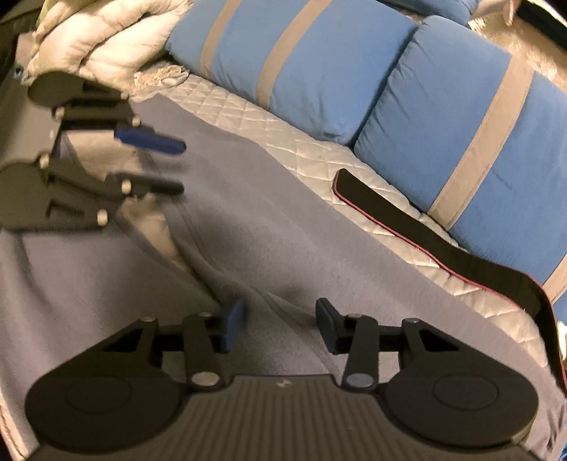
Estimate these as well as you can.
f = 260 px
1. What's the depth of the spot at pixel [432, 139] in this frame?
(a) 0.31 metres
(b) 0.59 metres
a
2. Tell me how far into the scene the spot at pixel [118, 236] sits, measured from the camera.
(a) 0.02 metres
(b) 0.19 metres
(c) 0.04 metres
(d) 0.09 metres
b
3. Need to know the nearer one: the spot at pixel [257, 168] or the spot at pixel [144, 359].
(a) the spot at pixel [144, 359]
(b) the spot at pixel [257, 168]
a
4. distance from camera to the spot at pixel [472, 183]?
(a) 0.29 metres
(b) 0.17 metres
a
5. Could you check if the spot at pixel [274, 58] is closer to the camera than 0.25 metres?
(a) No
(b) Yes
a
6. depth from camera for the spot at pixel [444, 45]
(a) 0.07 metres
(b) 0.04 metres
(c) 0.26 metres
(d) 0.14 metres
c
